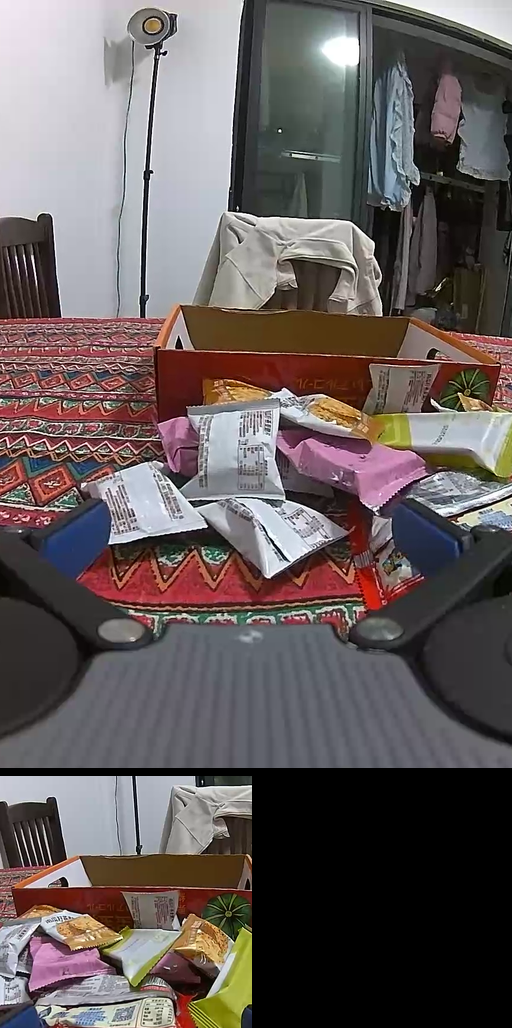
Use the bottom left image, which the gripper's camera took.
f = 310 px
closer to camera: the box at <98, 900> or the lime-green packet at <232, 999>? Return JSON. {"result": "lime-green packet"}
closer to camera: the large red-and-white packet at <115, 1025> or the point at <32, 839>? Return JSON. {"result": "large red-and-white packet at <115, 1025>"}
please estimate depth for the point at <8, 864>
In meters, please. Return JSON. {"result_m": 1.121}
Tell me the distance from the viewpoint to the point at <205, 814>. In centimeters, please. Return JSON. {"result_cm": 125.7}
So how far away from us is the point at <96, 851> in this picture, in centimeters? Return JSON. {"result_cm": 180.3}
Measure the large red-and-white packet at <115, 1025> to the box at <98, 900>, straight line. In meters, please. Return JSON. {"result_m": 0.214}
